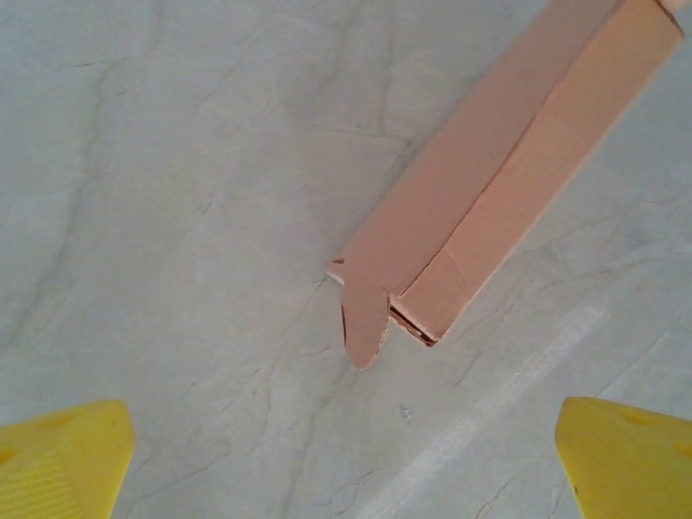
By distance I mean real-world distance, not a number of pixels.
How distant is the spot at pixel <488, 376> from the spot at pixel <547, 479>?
7 cm.
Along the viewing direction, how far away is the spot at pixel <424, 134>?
25 cm.
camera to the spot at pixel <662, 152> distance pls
25 cm.
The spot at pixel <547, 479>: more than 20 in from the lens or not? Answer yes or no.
No.
